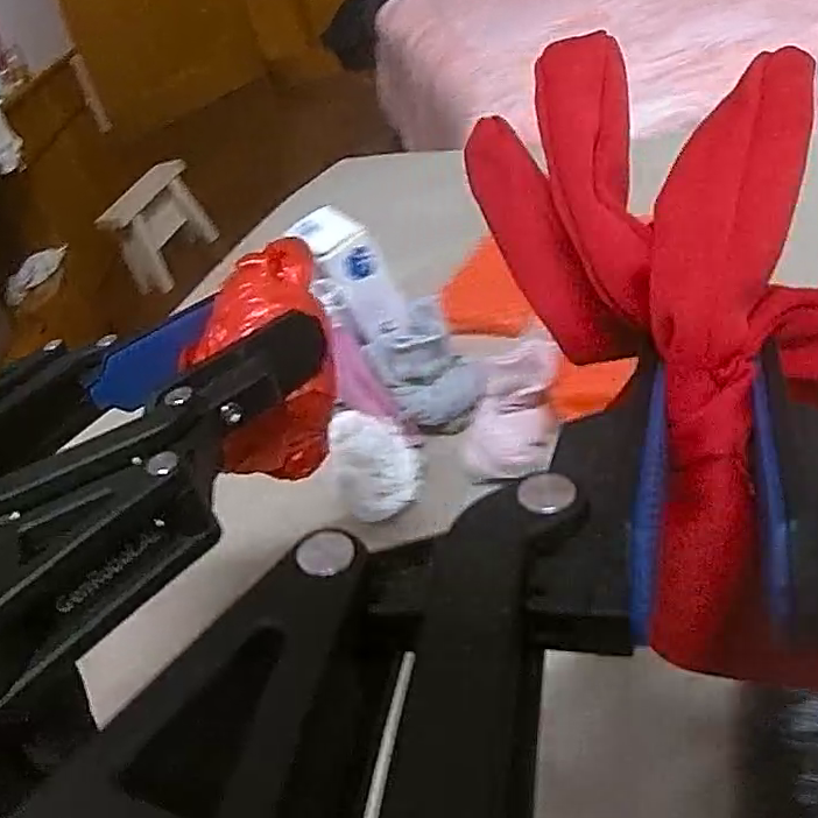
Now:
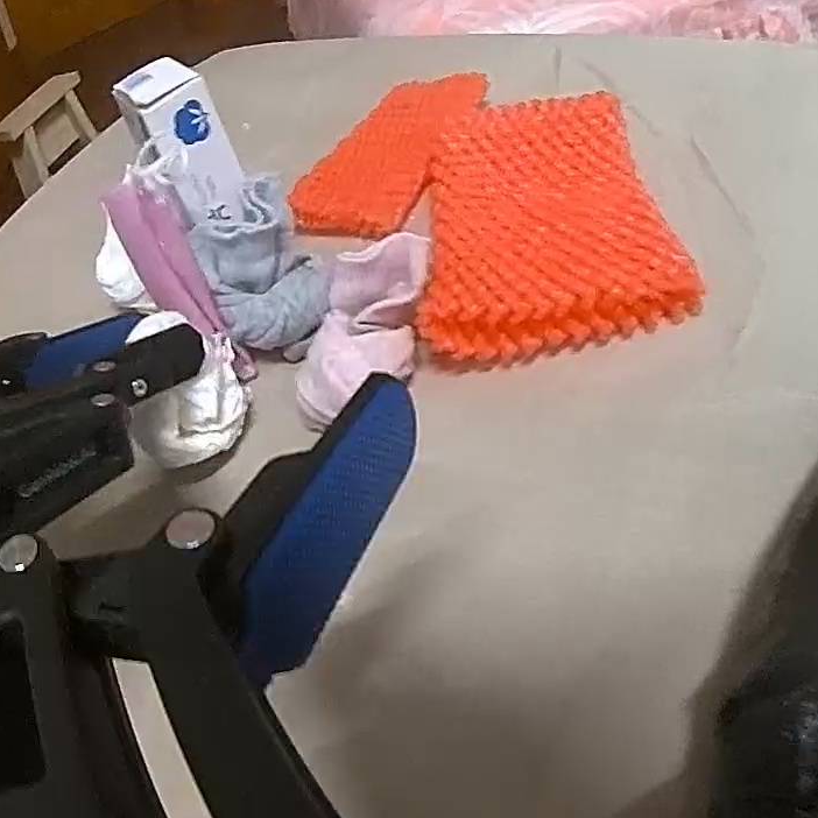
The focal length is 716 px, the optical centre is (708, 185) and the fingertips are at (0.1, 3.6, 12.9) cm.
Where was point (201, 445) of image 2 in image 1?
[392, 503]
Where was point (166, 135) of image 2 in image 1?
[339, 275]
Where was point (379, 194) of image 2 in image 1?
[510, 300]
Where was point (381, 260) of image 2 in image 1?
[523, 362]
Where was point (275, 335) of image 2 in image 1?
[441, 415]
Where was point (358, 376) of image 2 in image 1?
[512, 448]
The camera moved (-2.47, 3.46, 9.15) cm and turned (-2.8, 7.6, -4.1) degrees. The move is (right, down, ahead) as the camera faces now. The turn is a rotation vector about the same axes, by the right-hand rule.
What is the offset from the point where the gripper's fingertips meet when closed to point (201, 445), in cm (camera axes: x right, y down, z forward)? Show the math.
In image 1: (392, 503)
Lens distortion: too large to triangulate
Depth ≈ 18.8 cm
Right of the camera ≈ -17.5 cm
Down from the camera ≈ 9.0 cm
From the fingertips = (right, down, depth) - fingertips = (-17.5, 9.0, 18.8) - (0.1, 3.6, 12.9) = (-17.6, 5.4, 5.9) cm
Is that point where the fingertips would close? no
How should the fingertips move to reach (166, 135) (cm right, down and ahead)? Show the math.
In image 1: (339, 275)
Lens distortion: too large to triangulate
Depth ≈ 21.9 cm
Right of the camera ≈ -21.1 cm
Down from the camera ≈ -1.9 cm
From the fingertips = (right, down, depth) - fingertips = (-21.1, -1.9, 21.9) - (0.1, 3.6, 12.9) = (-21.2, -5.5, 9.0) cm
Is that point where the fingertips would close? no
